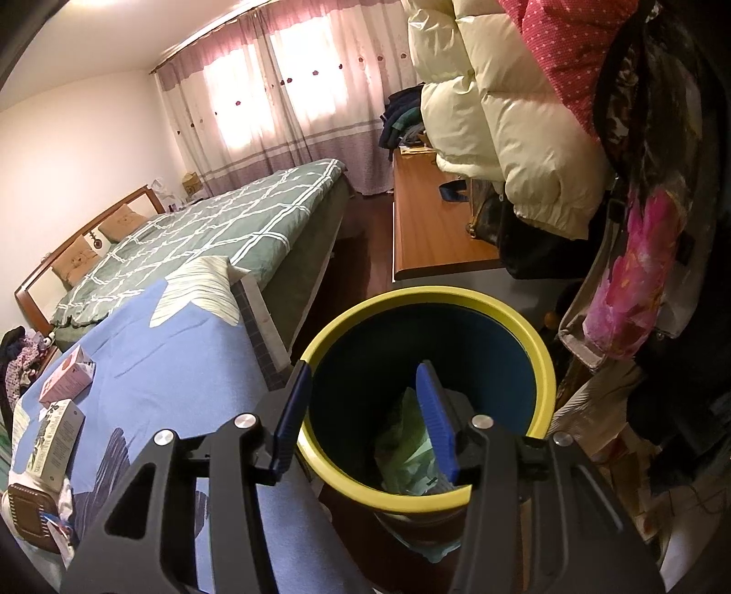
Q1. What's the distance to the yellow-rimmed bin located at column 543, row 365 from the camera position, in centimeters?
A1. The photo places the yellow-rimmed bin located at column 543, row 365 at a depth of 19.9 cm.

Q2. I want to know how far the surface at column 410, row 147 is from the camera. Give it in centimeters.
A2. The photo places the surface at column 410, row 147 at a depth of 171.3 cm.

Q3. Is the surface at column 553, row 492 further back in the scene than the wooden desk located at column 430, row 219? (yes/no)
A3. No.

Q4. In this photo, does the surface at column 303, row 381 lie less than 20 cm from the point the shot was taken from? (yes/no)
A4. Yes.

